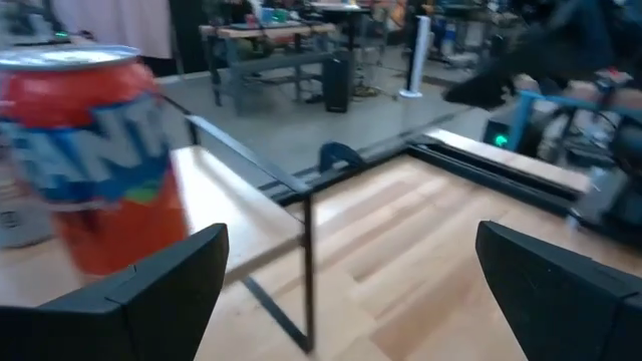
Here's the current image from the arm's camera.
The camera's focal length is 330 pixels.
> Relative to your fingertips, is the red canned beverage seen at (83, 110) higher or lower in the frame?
higher
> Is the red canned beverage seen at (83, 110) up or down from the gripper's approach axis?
up
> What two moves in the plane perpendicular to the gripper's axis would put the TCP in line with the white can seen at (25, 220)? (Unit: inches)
7.8 in to the left, then 1.4 in down
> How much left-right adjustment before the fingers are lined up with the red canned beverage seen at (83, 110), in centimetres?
10.9 cm to the left
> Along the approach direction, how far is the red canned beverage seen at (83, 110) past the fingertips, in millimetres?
38 mm
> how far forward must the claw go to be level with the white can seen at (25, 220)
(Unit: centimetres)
8.6 cm
